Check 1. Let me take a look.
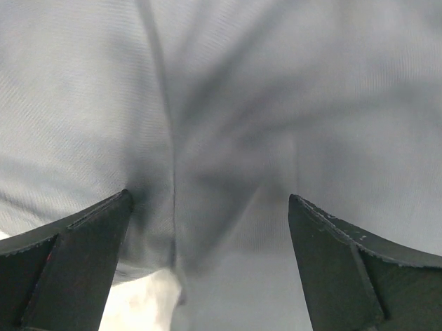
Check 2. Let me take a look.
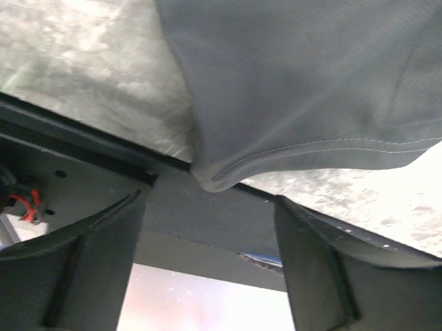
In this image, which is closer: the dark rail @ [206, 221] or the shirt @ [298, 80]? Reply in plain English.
That's the shirt.
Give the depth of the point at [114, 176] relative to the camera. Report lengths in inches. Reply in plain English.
Maybe 6.2 inches.
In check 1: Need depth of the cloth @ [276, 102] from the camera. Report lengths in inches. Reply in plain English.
I'd estimate 5.3 inches.
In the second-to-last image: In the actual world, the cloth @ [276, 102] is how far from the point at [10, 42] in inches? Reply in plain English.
Around 4.9 inches.
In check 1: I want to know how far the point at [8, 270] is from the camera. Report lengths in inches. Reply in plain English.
The depth is 2.5 inches.
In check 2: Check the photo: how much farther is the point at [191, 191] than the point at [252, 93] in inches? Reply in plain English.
The point at [191, 191] sits 1.8 inches further back.
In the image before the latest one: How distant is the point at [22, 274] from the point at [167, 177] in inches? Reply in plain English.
Close to 3.4 inches.
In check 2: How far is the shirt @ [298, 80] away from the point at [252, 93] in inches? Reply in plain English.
About 0.8 inches apart.
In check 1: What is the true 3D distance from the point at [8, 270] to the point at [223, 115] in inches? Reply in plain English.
It comes to 4.0 inches.
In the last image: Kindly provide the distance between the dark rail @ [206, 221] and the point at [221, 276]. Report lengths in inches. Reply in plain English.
I get 3.8 inches.
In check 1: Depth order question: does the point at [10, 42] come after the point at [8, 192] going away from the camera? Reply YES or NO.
NO
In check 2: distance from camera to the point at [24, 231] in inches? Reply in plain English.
It's 8.6 inches away.
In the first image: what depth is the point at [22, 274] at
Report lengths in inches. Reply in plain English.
About 2.7 inches from the camera.
